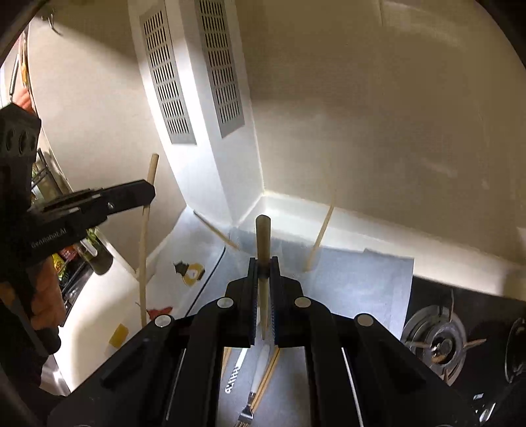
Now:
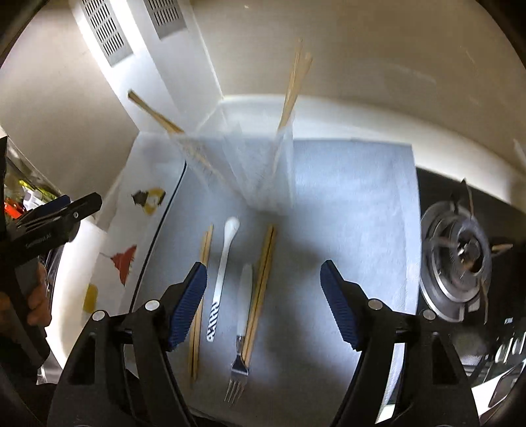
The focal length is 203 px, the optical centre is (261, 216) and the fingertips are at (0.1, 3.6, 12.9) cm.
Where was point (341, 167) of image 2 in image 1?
[352, 277]
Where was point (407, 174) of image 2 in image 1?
[404, 287]
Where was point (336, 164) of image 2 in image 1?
[348, 273]
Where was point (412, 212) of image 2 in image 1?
[398, 320]
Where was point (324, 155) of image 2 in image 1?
[339, 262]
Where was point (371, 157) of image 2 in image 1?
[378, 268]
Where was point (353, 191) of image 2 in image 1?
[357, 298]
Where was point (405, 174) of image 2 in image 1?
[402, 287]
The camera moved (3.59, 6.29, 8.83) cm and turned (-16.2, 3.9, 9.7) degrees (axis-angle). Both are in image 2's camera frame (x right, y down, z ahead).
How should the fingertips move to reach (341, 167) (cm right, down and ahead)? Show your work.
In image 1: (352, 277)
Lens distortion: too large to triangulate
Depth by eye ≈ 29.5 cm
Right of the camera ≈ 12.6 cm
Down from the camera ≈ -7.6 cm
Offset = (right, down, depth) - fingertips = (12.6, -7.6, 29.5) - (0.1, 3.6, 12.9) = (12.5, -11.2, 16.6) cm
Would closing now pinch that exact spot? no
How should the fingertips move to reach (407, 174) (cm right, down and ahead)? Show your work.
In image 1: (404, 287)
Lens distortion: too large to triangulate
Depth by eye ≈ 24.6 cm
Right of the camera ≈ 22.3 cm
Down from the camera ≈ -6.3 cm
Offset = (right, down, depth) - fingertips = (22.3, -6.3, 24.6) - (0.1, 3.6, 12.9) = (22.2, -9.9, 11.7) cm
Would closing now pinch that exact spot? no
